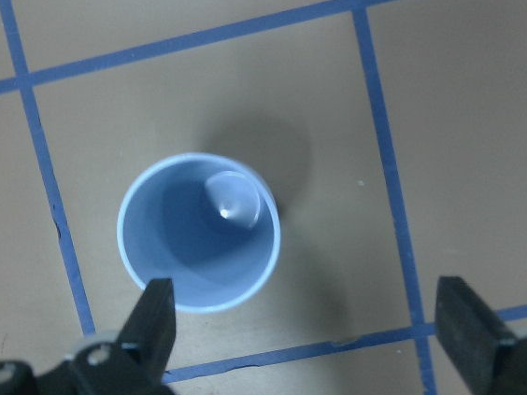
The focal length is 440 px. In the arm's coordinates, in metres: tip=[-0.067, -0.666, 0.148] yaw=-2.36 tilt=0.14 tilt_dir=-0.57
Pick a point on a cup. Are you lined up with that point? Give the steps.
Cup: pixel (200, 221)
Going straight down, the gripper lands at: (301, 221)
Gap right in the image ≈ -0.070 m
Gap up in the image ≈ 0.000 m
Image right, in the arm's axes = (cos(yaw), sin(yaw)) = (cos(-2.36), sin(-2.36)) = (-0.710, -0.704)
Image up, in the arm's axes = (-sin(yaw), cos(yaw)) = (0.704, -0.710)
Move = gap right × image right + gap up × image up = -0.070 × (-0.710, -0.704) + 0.000 × (0.704, -0.710) = (0.050, 0.049) m
Goal = tip + move = (-0.067, -0.666) + (0.050, 0.049) = (-0.017, -0.617) m
Distance to move = √(0.050² + 0.049²) = 0.070 m
Lined up (within 0.02 m)? 0.070 ≥ 0.02, so no
